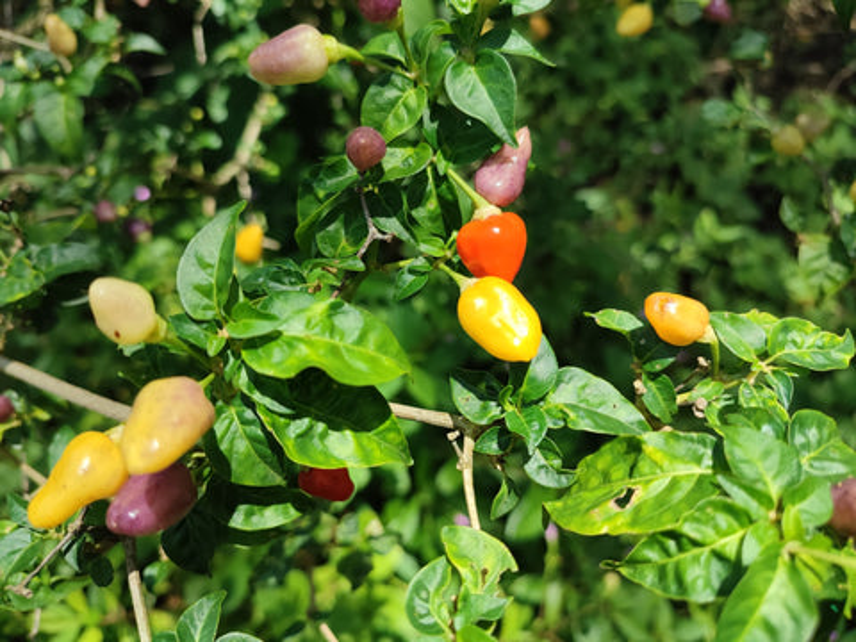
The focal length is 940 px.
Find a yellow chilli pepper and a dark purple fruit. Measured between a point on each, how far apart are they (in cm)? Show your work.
Yellow chilli pepper: pixel (79, 478), depth ~ 16.6 cm
Dark purple fruit: pixel (152, 502), depth ~ 18.3 cm
Offset in the image plane ~ 1.1 cm
Depth offset = 18.3 - 16.6 = 1.7 cm
Distance = sqrt(offset in the image plane**2 + depth offset**2) = sqrt(1.1**2 + 1.7**2) = 2.0 cm
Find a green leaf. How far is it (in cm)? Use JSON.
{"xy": [637, 484], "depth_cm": 18.0}
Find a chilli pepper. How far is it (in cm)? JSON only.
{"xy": [500, 320], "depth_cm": 18.5}
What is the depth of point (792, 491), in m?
0.164
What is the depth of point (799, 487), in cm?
16.3
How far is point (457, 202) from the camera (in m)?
0.210
